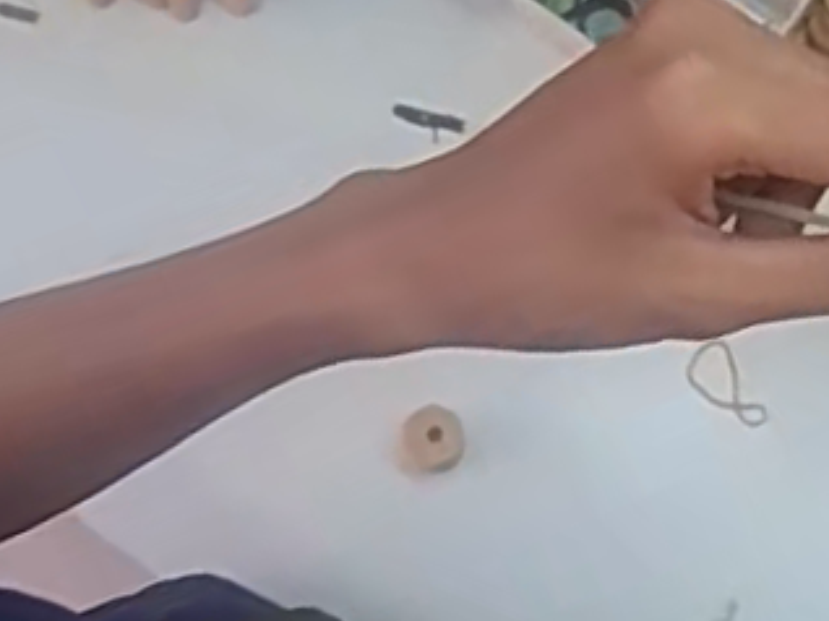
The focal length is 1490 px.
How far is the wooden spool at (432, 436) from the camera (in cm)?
77.6
